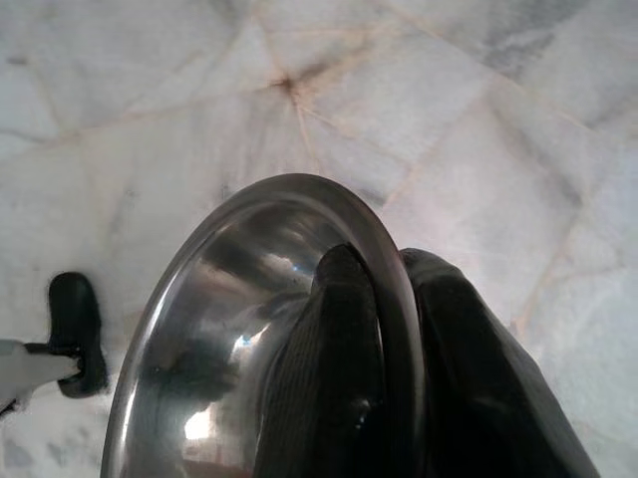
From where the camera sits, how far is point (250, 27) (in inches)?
27.72

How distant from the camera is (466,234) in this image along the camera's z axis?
0.69 metres

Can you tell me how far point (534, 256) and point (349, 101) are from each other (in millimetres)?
418

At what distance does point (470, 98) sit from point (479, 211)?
202mm

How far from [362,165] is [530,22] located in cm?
41.0

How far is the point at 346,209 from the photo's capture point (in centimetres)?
9.6

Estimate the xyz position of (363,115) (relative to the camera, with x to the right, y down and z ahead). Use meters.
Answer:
(0.079, -0.205, 0.695)

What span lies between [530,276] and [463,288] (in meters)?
0.70

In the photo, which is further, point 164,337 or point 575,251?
point 575,251

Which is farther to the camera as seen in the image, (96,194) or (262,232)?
(96,194)

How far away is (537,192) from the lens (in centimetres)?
69.5

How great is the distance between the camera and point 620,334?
2.232 feet

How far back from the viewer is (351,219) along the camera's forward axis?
0.302 ft

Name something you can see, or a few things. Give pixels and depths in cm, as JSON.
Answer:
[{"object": "steel bowl", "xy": [229, 300], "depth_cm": 16.0}]

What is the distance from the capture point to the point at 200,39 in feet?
2.30

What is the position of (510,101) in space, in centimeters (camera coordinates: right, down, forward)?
(34.2, -23.4, 70.6)

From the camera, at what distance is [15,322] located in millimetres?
659
